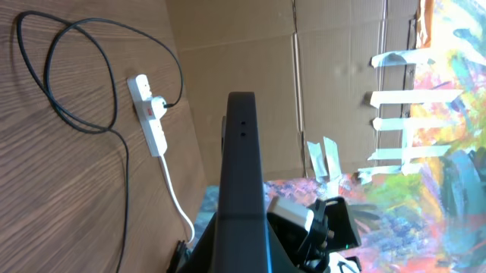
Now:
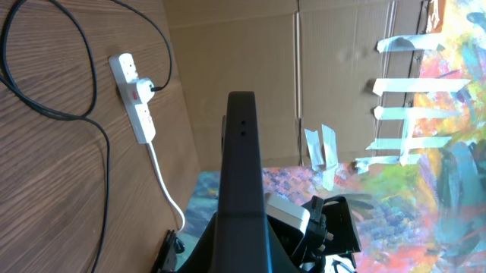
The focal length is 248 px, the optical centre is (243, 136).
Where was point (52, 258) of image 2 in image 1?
[79, 257]
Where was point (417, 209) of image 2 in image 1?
[423, 219]
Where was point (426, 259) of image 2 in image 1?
[437, 271]
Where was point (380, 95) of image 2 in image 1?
[377, 107]
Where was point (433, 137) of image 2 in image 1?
[432, 146]
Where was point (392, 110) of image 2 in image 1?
[391, 121]
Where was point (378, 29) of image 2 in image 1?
[371, 46]
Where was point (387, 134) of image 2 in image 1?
[387, 144]
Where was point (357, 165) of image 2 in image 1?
[360, 176]
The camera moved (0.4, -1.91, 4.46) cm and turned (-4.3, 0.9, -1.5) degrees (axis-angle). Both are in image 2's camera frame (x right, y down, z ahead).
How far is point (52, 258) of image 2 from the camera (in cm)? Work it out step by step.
In image 1: (79, 257)
Lens distortion: small
With the camera's turn undone = (79, 257) rotated by (4.3, -0.9, 1.5) degrees = (76, 232)
Disparity in y = 232 − 258 = -26 px
Pixels from centre = 232 − 136 = 96 px
Depth = (focal length × move down − pixels from centre × move ahead) / disparity = (248 × (-1.91) − 96 × 4.46) / (-26) = (-473.68 − 428.16) / (-26) = -901.84 / (-26) = 34.7 cm
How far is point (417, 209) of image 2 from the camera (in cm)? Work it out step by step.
In image 1: (423, 219)
Lens distortion: small
With the camera's turn undone = (423, 219) rotated by (4.3, -0.9, 1.5) degrees = (411, 202)
Disparity in y = 202 − 209 = -7 px, too small to triangulate
Depth by eye ≈ 116.1 cm
